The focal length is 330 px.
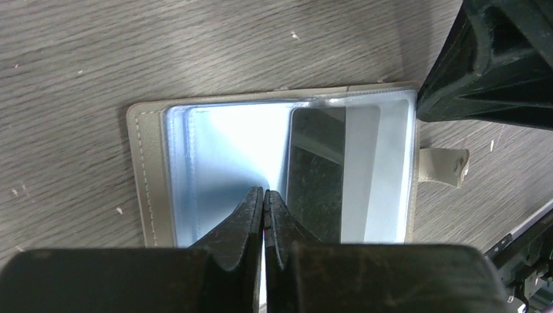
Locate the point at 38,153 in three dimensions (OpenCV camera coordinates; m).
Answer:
(-0.082, -0.001, 0.112)

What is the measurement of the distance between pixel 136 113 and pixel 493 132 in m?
0.241

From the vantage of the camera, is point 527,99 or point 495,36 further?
point 527,99

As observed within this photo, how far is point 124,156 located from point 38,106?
0.106 ft

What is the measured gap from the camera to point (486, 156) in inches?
9.67

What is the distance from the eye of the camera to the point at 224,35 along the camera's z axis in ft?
0.437

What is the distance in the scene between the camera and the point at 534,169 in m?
0.288

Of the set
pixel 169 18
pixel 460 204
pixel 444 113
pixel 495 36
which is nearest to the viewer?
pixel 495 36

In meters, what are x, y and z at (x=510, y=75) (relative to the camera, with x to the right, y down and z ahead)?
(0.090, -0.031, 0.129)

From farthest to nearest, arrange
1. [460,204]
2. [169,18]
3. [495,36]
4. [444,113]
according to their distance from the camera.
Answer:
[460,204] → [444,113] → [169,18] → [495,36]

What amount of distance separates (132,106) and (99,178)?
0.097 ft

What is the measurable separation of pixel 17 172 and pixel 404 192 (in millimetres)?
193

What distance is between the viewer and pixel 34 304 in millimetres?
30

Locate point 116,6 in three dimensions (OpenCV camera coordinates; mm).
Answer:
(-55, -52, 113)

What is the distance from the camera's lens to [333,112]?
164 millimetres

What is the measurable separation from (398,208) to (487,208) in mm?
108

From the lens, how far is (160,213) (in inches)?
5.42

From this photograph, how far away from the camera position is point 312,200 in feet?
0.559

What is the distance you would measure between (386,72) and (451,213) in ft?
0.413

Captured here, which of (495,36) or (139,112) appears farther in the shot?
(139,112)

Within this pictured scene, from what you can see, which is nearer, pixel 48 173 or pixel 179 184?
pixel 48 173

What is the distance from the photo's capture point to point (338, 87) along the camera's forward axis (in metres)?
0.164

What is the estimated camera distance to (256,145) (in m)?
0.149
